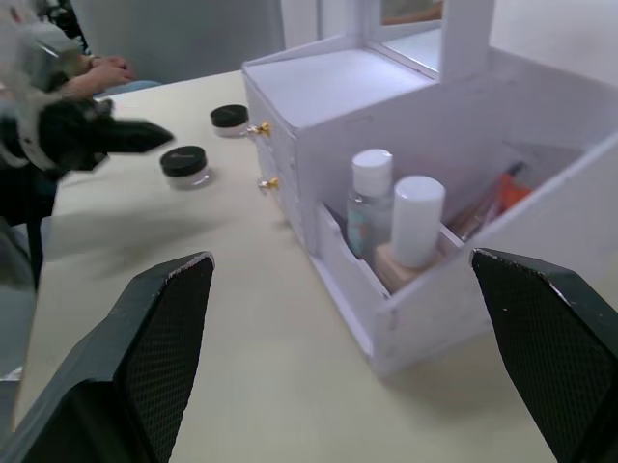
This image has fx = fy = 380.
[request] Can you measure the surface at (315, 192) to the surface at (48, 173)?
A: 117 mm B: 254 mm
[reply] B
[request] Which is further into the scene, the surface at (32, 358) or the surface at (145, 261)?
A: the surface at (145, 261) B: the surface at (32, 358)
[reply] A
[request] The surface at (547, 209) and the surface at (349, 21): how much farther off is the second one?
A: 1016 mm B: 176 mm C: 566 mm D: 315 mm
[reply] B
[request] Need depth of the surface at (48, 173) from the camera.
A: 345 mm B: 173 mm
[reply] A
[request] Estimate the distance between the camera and the surface at (315, 192).
A: 553 mm B: 276 mm C: 1108 mm
[reply] B
[request] How far away does the surface at (367, 168) sit from the point where this was shot?
A: 321 mm B: 474 mm C: 217 mm
[reply] C
[request] Next, the distance between the surface at (145, 261) and the surface at (32, 358).
A: 106 mm B: 156 mm
[reply] A
